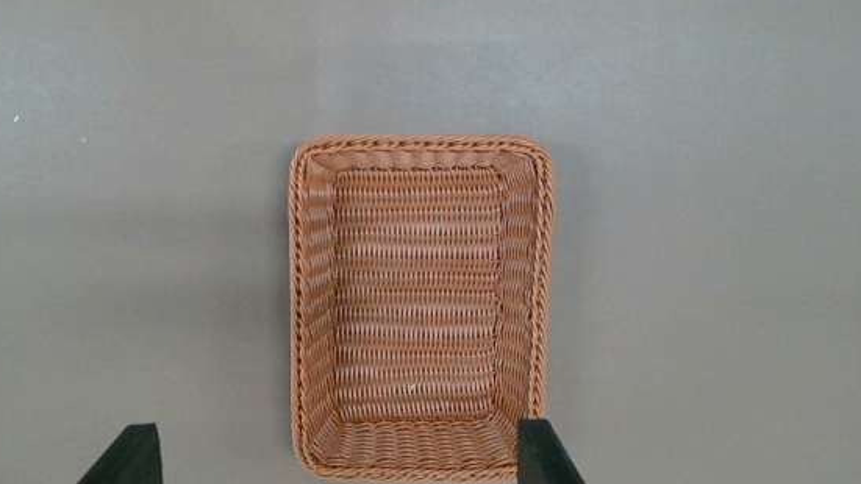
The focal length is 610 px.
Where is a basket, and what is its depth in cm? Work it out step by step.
Location: (419, 233)
Endpoints: (421, 136), (421, 478)
Size in the image = 478 - 136 = 342 px
Actual size ≈ 33.2 cm
Depth = focal length × actual size / size in the image = 610 × 33.2 / 342 = 59.2 cm
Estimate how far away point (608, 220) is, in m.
0.612
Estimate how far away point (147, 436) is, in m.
0.141
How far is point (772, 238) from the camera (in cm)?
60.8
